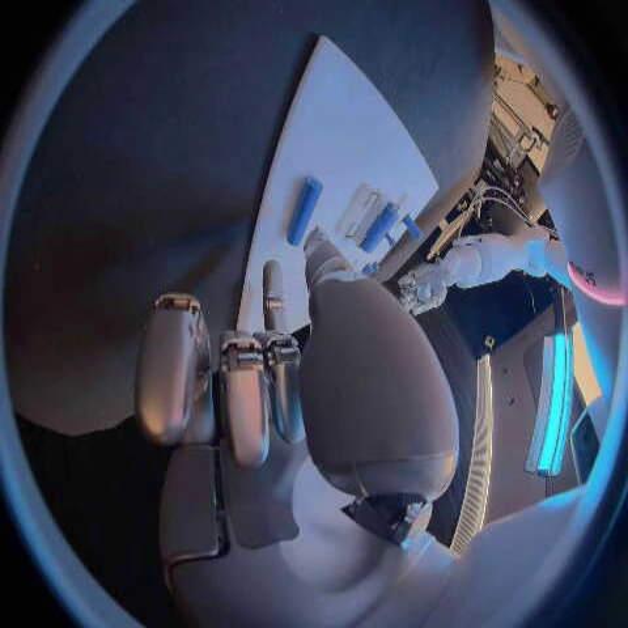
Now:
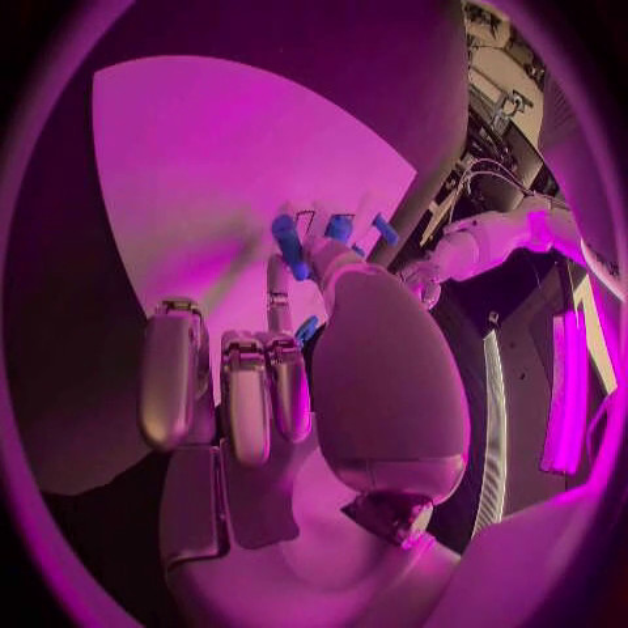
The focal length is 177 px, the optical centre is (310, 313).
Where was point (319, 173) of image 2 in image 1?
[387, 167]
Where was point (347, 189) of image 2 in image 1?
[396, 184]
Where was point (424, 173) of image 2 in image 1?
[445, 187]
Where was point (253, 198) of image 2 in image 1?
[352, 167]
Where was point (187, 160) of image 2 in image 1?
[336, 122]
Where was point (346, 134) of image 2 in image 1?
[406, 146]
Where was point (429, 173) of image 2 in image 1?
[450, 187]
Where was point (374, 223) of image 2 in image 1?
[404, 219]
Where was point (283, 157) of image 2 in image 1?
[374, 148]
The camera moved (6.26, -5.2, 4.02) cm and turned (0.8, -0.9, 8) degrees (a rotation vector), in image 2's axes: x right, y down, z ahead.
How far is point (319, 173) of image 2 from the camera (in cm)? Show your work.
Same point in image 1: (387, 167)
Lens distortion: too large to triangulate
Estimated depth: about 12.3 cm
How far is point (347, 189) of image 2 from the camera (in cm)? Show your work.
Same point in image 1: (396, 184)
Lens distortion: too large to triangulate
Estimated depth: about 15.9 cm
